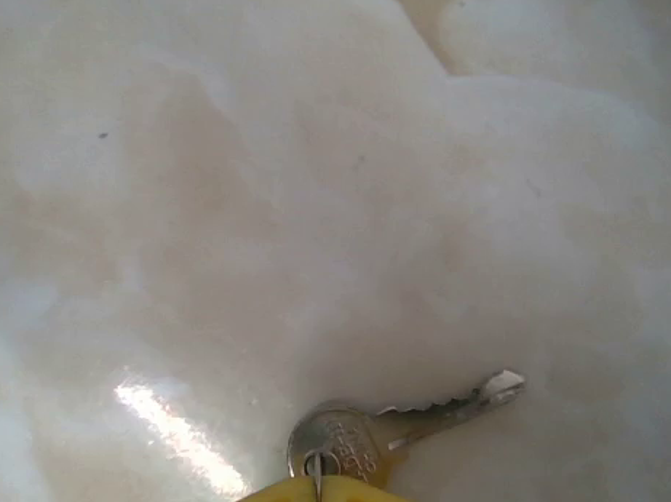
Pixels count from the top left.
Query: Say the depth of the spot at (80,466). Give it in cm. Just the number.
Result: 10.5
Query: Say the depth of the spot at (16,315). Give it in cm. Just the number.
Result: 10.7
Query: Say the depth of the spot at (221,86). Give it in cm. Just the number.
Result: 10.2
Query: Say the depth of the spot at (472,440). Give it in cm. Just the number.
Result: 9.6
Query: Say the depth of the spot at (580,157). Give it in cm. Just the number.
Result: 9.5
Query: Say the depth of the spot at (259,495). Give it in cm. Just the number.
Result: 8.0
